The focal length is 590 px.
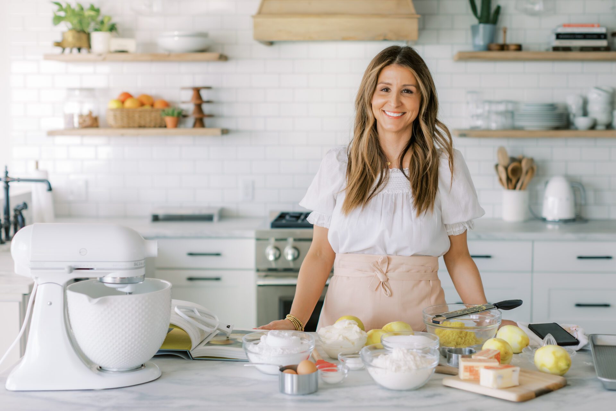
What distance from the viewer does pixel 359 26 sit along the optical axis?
11.4ft

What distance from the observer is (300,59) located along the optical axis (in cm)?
403

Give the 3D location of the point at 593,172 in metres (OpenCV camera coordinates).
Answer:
(1.93, -0.22, 4.02)

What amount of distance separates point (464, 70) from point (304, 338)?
2999mm

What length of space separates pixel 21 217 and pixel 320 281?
6.70ft

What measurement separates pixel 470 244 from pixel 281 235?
1089mm

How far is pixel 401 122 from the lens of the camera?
2.05m

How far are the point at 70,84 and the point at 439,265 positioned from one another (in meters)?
2.75

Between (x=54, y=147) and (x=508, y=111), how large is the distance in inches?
123

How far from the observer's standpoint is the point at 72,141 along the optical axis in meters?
4.14

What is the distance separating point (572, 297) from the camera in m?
3.42

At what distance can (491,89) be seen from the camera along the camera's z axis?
13.1 feet

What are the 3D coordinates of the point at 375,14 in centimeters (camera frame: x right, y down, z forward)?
(39, -112, 348)

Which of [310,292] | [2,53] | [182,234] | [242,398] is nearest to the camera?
[242,398]

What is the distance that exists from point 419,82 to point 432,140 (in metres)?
0.22

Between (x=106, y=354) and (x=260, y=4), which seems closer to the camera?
(x=106, y=354)

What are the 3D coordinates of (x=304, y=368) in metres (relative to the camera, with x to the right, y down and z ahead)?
(-0.01, 0.36, 1.31)

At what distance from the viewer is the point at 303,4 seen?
11.6 feet

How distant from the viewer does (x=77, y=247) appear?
1.34 meters

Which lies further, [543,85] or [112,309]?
[543,85]

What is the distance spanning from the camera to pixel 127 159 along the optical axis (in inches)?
163

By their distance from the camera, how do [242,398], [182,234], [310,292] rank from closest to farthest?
1. [242,398]
2. [310,292]
3. [182,234]
